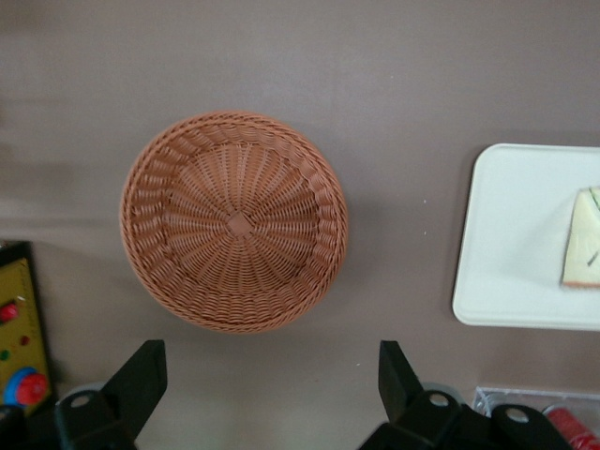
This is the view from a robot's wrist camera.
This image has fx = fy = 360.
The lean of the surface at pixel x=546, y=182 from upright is 90 deg.
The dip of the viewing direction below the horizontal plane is 76 deg.
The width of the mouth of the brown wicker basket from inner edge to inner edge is 27.4cm.
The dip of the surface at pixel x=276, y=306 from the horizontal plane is 63 deg.
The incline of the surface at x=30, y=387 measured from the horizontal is 82 deg.
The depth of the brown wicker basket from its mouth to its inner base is 4.4cm.
